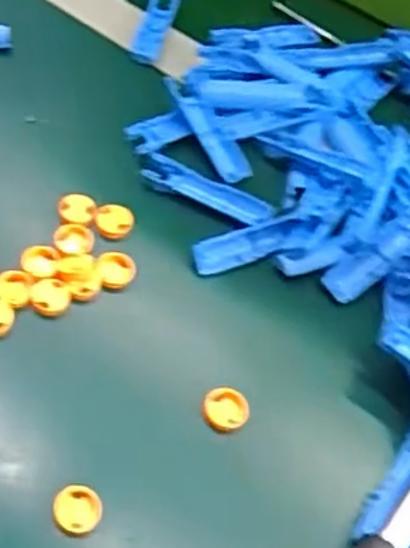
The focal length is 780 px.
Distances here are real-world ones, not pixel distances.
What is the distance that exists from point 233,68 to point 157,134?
7.6cm

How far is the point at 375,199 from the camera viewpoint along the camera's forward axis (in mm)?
454

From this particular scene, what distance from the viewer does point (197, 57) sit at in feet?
1.694

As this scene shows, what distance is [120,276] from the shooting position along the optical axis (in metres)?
0.432

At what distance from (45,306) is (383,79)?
297 mm

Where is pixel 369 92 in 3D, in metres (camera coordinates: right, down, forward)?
(0.113, -0.127, 0.545)

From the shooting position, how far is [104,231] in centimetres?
44.6

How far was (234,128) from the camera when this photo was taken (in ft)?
1.616

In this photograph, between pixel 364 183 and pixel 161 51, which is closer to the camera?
pixel 364 183

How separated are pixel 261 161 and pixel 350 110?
67 millimetres

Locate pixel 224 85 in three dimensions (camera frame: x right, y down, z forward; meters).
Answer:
(0.013, -0.122, 0.498)

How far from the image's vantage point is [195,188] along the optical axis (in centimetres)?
46.6

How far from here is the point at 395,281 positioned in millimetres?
448

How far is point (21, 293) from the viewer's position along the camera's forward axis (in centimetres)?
41.7

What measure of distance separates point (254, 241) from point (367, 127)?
0.116 metres

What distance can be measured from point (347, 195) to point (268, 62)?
0.117 m

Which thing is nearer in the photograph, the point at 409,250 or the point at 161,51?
the point at 409,250

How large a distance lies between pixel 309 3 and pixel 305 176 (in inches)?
7.99

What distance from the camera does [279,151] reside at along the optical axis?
1.592ft

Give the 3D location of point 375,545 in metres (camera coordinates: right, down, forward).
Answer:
(0.069, 0.110, 0.347)
